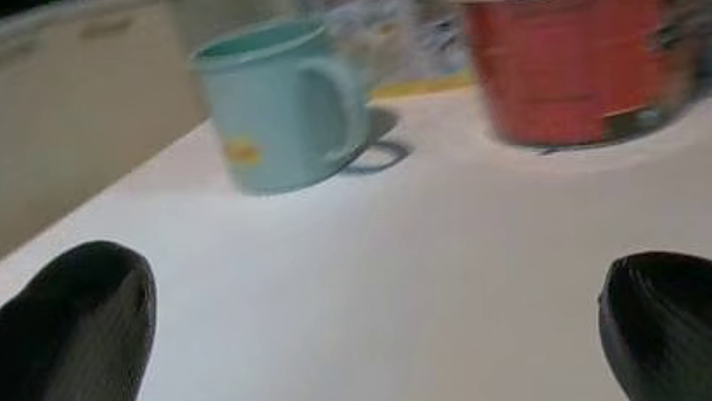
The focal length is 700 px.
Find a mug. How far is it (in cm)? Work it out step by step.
Location: (287, 102)
Opposite edges: (216, 127), (360, 79)
Size in the image = sqrt((360 - 216)^2 + (127 - 79)^2) = 152 px
Physical size: about 8.7 cm
Depth = focal length * physical size / size in the image = 700 * 8.7 / 152 = 40.1 cm
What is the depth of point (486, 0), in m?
0.328
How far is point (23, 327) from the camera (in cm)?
7.4
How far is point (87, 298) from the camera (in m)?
0.080
